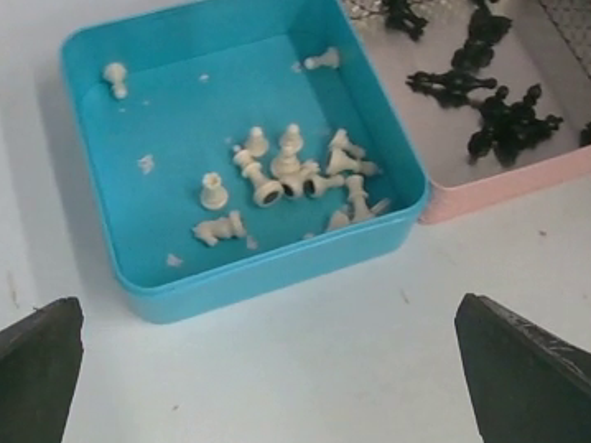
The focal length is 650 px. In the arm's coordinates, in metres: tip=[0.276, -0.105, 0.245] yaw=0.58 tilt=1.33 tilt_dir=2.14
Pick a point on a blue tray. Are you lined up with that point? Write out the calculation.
Blue tray: at (213, 63)
Where the gripper would land, going straight down: (266, 440)
Offset right in the image ≈ -0.039 m
Offset up in the image ≈ 0.258 m
Image right, in the arm's axes = (cos(yaw), sin(yaw)) = (cos(0.58), sin(0.58)) = (0.836, 0.548)
Image up, in the arm's axes = (-sin(yaw), cos(yaw)) = (-0.548, 0.836)
Move = offset right · image right + offset up · image up = -0.039 · (0.836, 0.548) + 0.258 · (-0.548, 0.836) = (-0.174, 0.194) m
Goal = tip + move = (0.276, -0.105) + (-0.174, 0.194) = (0.102, 0.089) m
Length of the move = √((-0.174)² + 0.194²) = 0.261 m
Lined up (within 0.02 m)? 0.261 ≥ 0.02, so no
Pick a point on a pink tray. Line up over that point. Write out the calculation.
Pink tray: at (563, 46)
Where the gripper would land, going straight down: (266, 440)
Offset right in the image ≈ 0.220 m
Offset up in the image ≈ 0.278 m
Image right, in the arm's axes = (cos(yaw), sin(yaw)) = (cos(0.58), sin(0.58)) = (0.836, 0.548)
Image up, in the arm's axes = (-sin(yaw), cos(yaw)) = (-0.548, 0.836)
Move = offset right · image right + offset up · image up = 0.220 · (0.836, 0.548) + 0.278 · (-0.548, 0.836) = (0.032, 0.353) m
Goal = tip + move = (0.276, -0.105) + (0.032, 0.353) = (0.308, 0.248) m
Length of the move = √(0.032² + 0.353²) = 0.354 m
Lined up already (within 0.02 m)? 0.354 ≥ 0.02, so no
